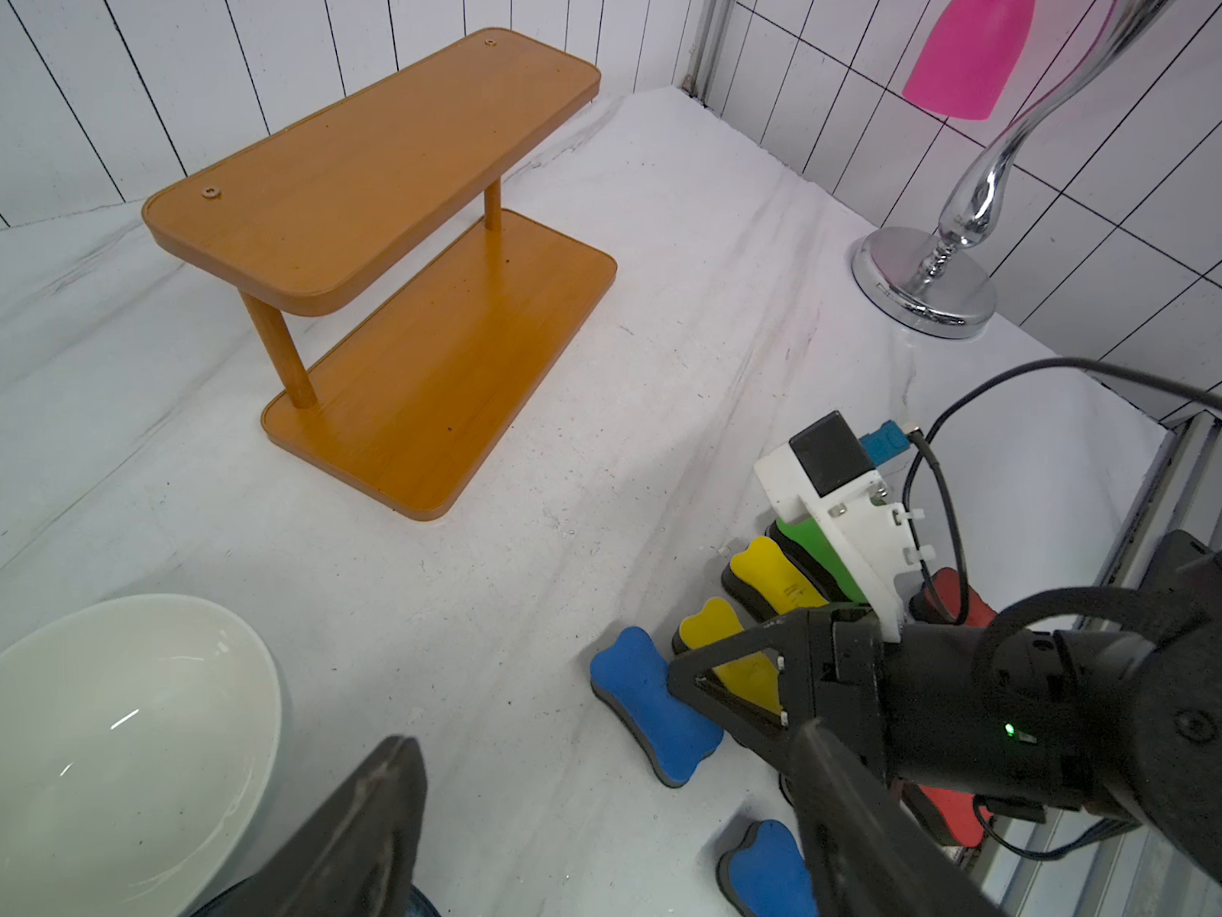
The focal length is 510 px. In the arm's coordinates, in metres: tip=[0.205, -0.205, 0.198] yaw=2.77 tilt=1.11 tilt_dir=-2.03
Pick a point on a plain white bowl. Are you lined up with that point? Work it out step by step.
Plain white bowl: at (72, 755)
Where the gripper would land if lowered straight down: (522, 819)
Gap right in the picture ≈ -0.201 m
Gap up in the picture ≈ 0.020 m
Picture right, in the arm's axes = (cos(yaw), sin(yaw)) = (cos(2.77), sin(2.77)) = (-0.932, 0.363)
Picture up, in the arm's axes = (-sin(yaw), cos(yaw)) = (-0.363, -0.932)
Move = gap right * picture right + gap up * picture up = -0.201 * (-0.932, 0.363) + 0.020 * (-0.363, -0.932) = (0.180, -0.092) m
Goal = tip + move = (0.205, -0.205) + (0.180, -0.092) = (0.385, -0.297) m
Distance to move = sqrt(0.180^2 + (-0.092)^2) = 0.202 m
Lined up (within 0.02 m)? 0.202 >= 0.02, so no
